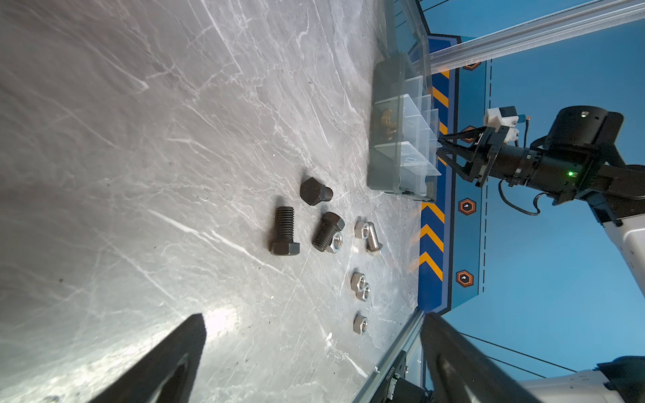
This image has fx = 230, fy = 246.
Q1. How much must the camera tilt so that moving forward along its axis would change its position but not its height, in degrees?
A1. 36 degrees

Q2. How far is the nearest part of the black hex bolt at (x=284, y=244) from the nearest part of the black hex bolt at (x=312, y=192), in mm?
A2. 27 millimeters

